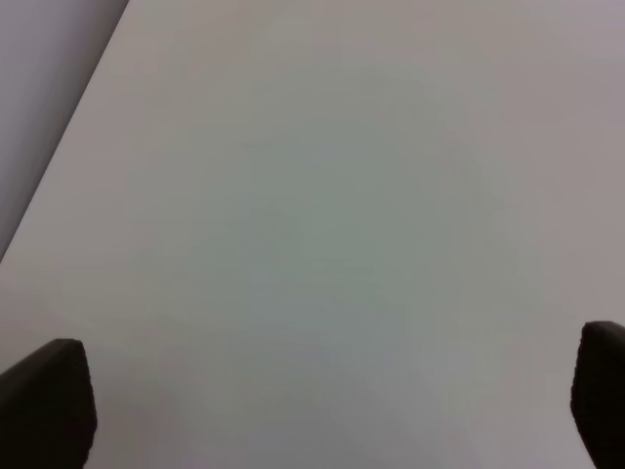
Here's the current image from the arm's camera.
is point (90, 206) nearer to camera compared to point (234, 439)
No.

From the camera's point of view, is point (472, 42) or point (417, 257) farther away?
point (472, 42)

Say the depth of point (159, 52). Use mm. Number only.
498

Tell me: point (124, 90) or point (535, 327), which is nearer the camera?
point (535, 327)

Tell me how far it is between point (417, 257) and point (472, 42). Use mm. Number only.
210

